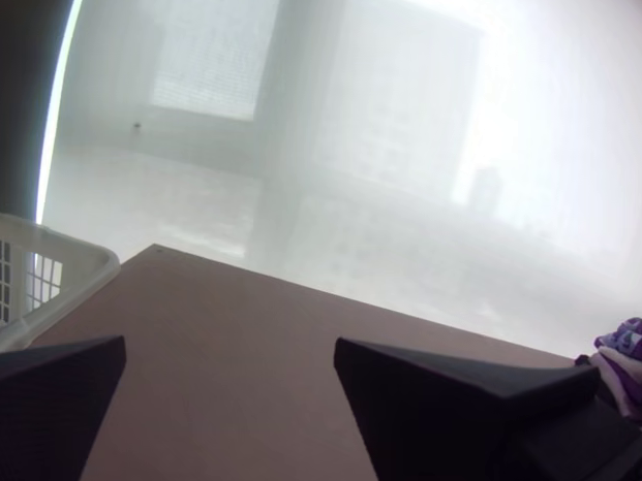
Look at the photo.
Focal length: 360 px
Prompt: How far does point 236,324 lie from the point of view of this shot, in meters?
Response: 0.392 m.

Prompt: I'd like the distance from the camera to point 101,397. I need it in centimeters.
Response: 7.4 cm.

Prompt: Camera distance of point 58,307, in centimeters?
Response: 27.6 cm.

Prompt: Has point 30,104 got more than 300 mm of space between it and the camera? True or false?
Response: True.

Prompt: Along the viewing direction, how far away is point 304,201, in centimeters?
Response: 67.6 cm.

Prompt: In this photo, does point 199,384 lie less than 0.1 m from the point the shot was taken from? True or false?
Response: False.

